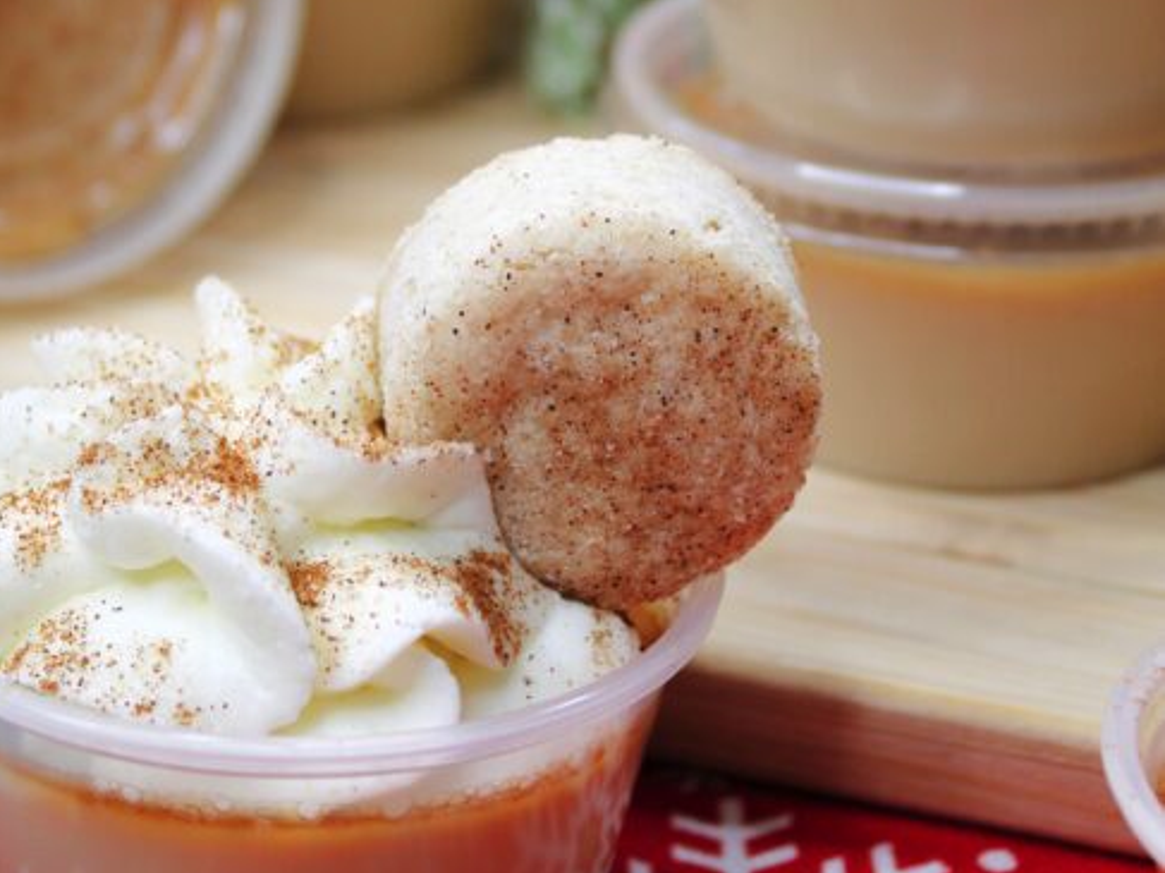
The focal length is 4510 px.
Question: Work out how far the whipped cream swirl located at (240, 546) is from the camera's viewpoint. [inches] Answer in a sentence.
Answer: Measured from the camera, the whipped cream swirl located at (240, 546) is 12.7 inches away.

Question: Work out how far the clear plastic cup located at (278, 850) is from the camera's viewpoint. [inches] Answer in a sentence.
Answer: Measured from the camera, the clear plastic cup located at (278, 850) is 12.8 inches away.

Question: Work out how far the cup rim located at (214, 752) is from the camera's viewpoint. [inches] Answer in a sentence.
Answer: Measured from the camera, the cup rim located at (214, 752) is 12.5 inches away.

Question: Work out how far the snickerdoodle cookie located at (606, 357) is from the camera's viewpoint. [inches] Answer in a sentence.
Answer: Measured from the camera, the snickerdoodle cookie located at (606, 357) is 12.8 inches away.

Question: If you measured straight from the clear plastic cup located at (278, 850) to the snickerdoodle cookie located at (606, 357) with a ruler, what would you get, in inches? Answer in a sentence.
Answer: A string stretched from the clear plastic cup located at (278, 850) to the snickerdoodle cookie located at (606, 357) would measure 1.7 inches.

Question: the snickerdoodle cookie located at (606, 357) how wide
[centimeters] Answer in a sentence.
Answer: The breadth of the snickerdoodle cookie located at (606, 357) is about 3.4 centimeters.

